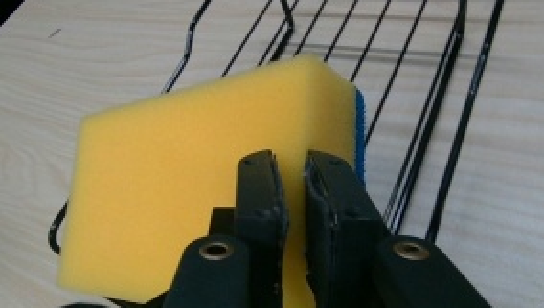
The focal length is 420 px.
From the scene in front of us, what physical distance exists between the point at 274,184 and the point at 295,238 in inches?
0.60

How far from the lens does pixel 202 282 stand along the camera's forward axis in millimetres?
62

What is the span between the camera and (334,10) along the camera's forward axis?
0.279 metres

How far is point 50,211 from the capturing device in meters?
0.264

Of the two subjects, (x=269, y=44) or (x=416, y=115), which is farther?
(x=269, y=44)

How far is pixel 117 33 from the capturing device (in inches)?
14.06

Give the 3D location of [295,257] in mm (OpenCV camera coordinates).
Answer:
(5, 23, 93)

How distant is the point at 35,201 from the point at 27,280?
0.190 ft

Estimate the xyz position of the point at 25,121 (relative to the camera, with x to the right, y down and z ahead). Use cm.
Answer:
(-20.2, -2.7, 33.1)

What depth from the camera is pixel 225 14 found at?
318mm

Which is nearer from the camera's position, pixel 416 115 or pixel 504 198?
pixel 504 198

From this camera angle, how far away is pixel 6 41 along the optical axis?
1.402ft

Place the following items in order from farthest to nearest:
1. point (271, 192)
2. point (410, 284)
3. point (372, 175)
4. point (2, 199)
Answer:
point (2, 199), point (372, 175), point (271, 192), point (410, 284)

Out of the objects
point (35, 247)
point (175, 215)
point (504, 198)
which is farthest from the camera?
point (35, 247)

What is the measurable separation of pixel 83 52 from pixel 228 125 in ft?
0.950

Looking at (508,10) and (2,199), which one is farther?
(2,199)

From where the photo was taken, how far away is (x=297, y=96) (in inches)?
4.49

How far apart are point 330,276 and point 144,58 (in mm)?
287

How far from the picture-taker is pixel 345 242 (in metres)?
0.074

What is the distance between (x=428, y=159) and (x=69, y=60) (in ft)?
1.018

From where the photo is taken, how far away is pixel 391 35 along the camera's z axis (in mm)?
250

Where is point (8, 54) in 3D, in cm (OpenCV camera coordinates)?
(-26.8, -10.1, 41.0)

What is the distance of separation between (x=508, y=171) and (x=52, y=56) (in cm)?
37.2
